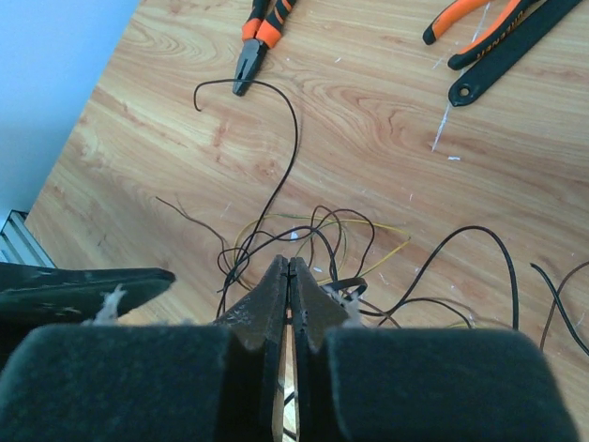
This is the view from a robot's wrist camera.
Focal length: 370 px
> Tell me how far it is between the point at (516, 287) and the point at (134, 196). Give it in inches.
18
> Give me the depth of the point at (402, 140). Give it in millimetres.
328
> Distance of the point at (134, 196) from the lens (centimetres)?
49
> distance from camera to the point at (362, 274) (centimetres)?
32
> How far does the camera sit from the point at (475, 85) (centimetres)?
30
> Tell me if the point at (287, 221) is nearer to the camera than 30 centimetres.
No
